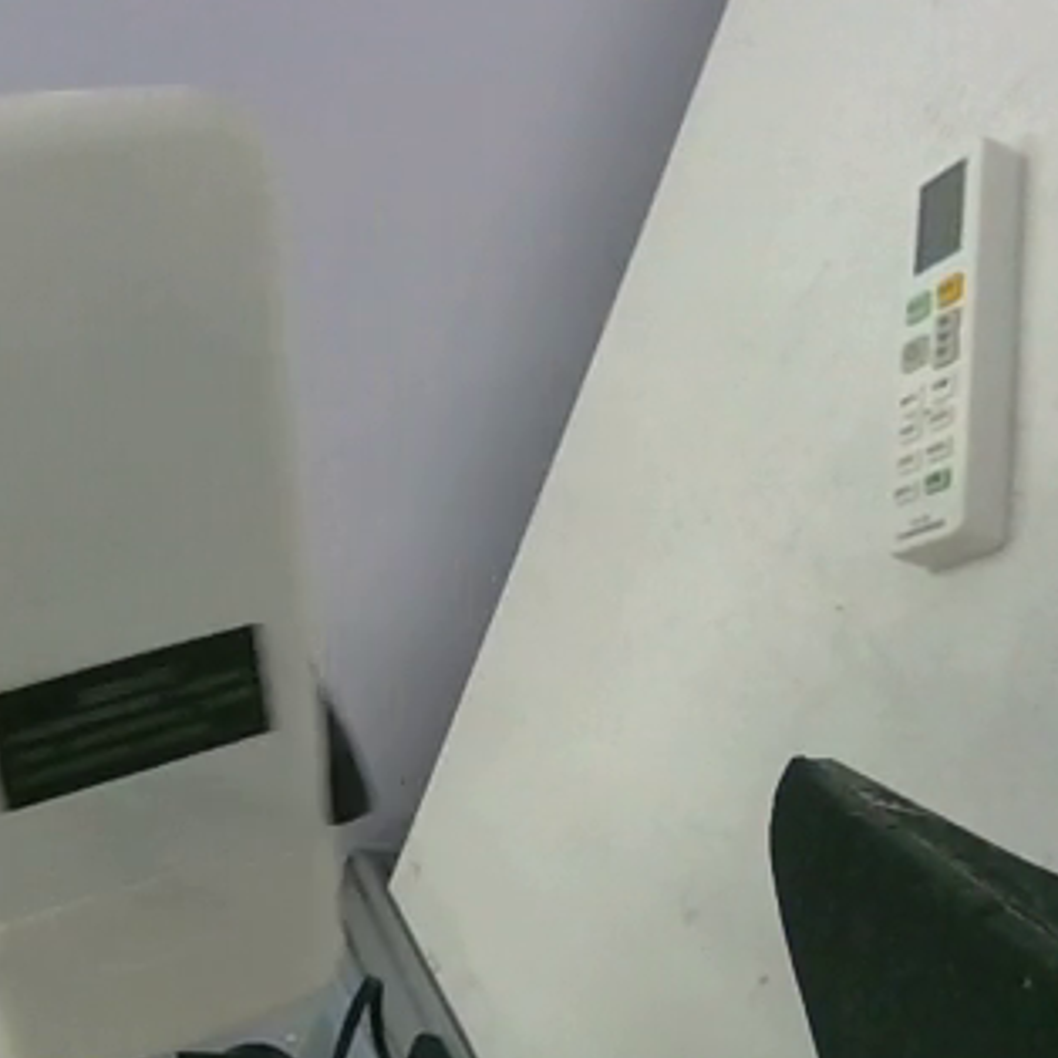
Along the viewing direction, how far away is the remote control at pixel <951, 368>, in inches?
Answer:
Roughly 16.8 in.
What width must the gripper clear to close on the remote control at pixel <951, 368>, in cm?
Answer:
3.6 cm wide.
